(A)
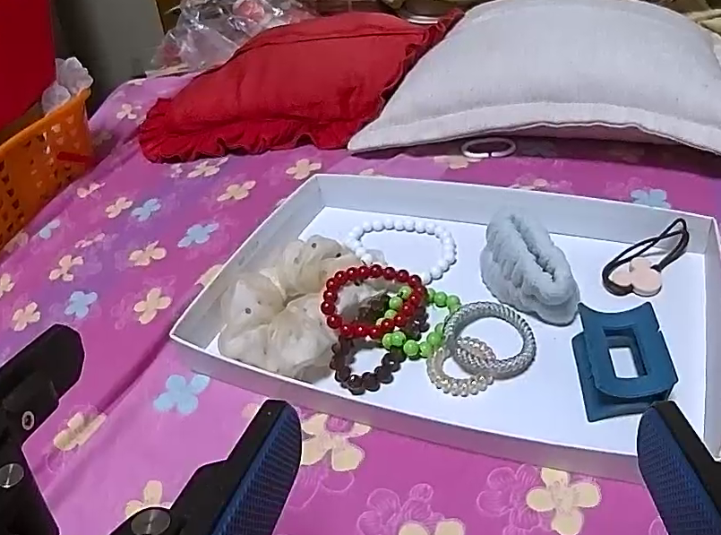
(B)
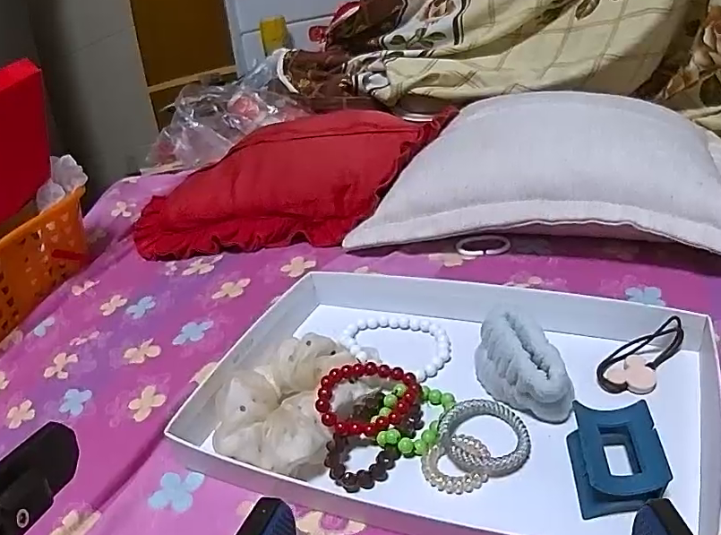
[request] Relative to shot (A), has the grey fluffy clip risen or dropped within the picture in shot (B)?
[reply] dropped
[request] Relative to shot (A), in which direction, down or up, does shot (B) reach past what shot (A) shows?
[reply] up
